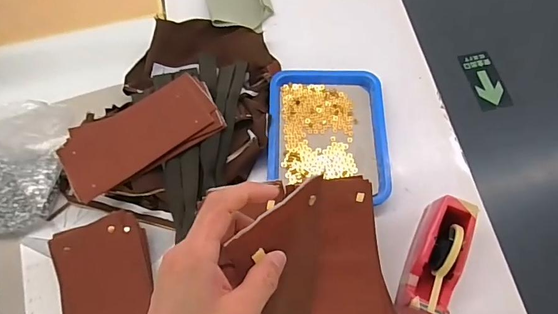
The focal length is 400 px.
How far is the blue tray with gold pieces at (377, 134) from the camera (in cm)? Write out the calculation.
Edges: (374, 74), (374, 205)
Real span ~ 25.4 cm
Span in the image = 205 - 74 = 131 px
Depth = focal length * real span / span in the image = 400 * 25.4 / 131 = 77.6 cm
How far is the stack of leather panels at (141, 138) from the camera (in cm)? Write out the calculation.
Edges: (64, 173), (211, 96)
Real span ~ 29.9 cm
Span in the image = sqrt((211 - 64)**2 + (173 - 96)**2) = 166 px
Depth = focal length * real span / span in the image = 400 * 29.9 / 166 = 72.0 cm
